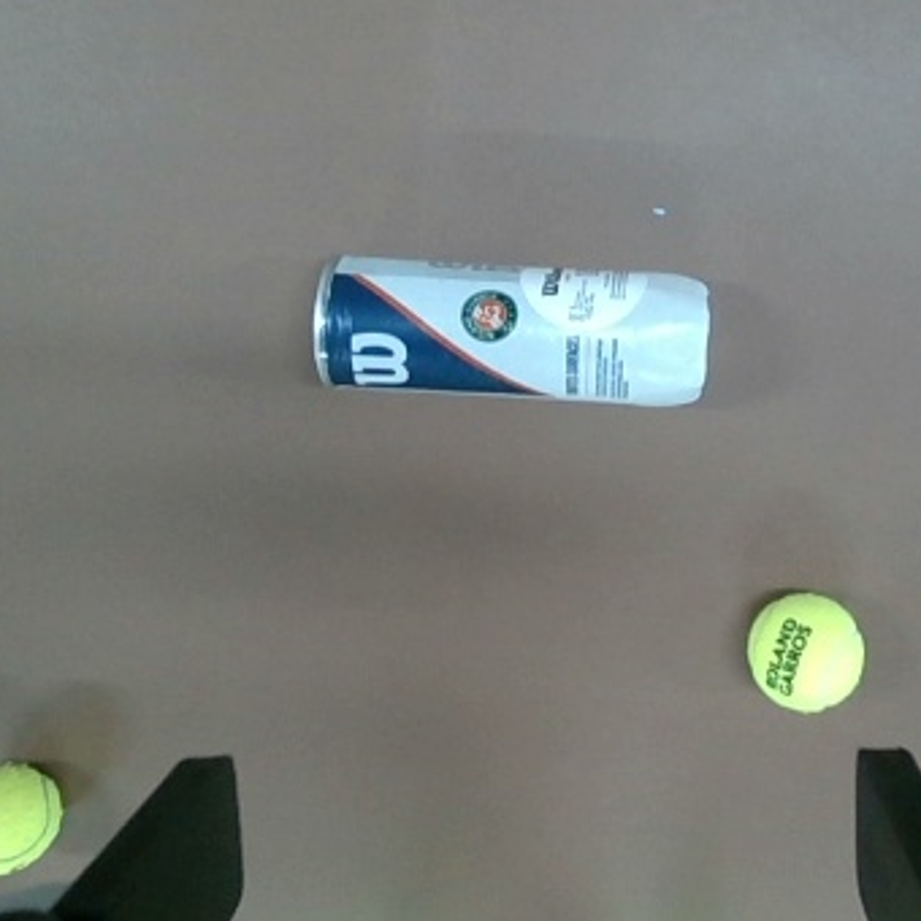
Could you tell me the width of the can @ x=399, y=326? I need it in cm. My estimate is 7.0 centimetres.
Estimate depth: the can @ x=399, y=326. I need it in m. It's 0.563 metres away.
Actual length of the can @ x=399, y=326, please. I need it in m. It measures roughly 0.211 metres.
